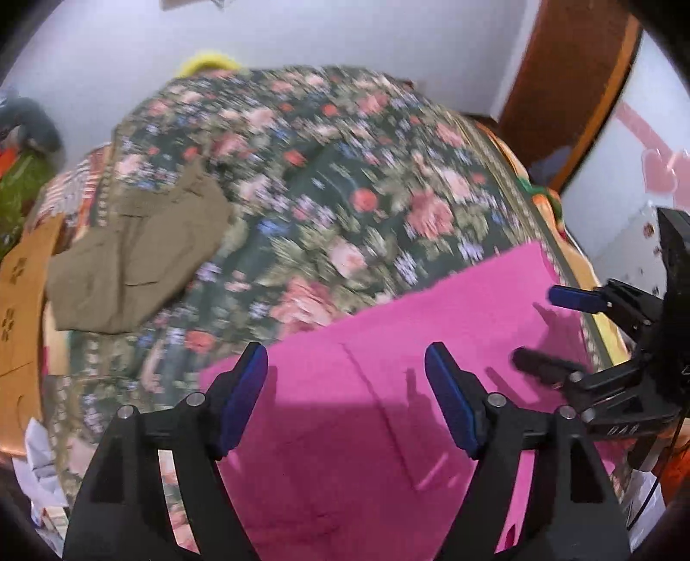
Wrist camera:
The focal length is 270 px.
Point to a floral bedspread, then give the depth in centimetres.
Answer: (324, 181), 26 cm
